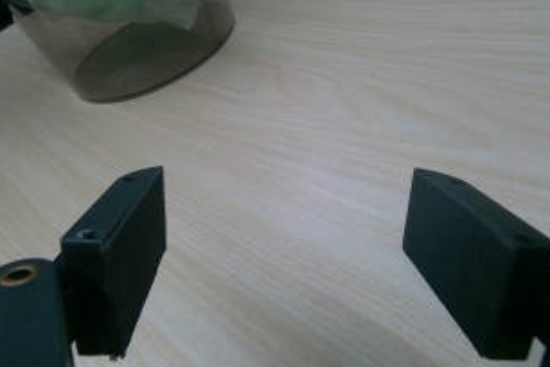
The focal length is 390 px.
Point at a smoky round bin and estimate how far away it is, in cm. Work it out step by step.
Pixel: (124, 33)
Endpoints: (16, 25), (228, 33)
Apparent span = √((228 - 16)² + (33 - 25)²) = 212 px
Physical span ≈ 13.8 cm
Distance = focal length · physical span / apparent span = 390 · 13.8 / 212 = 25.4 cm
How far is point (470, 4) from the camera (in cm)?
22.4
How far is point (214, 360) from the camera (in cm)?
12.9
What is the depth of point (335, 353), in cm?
11.9
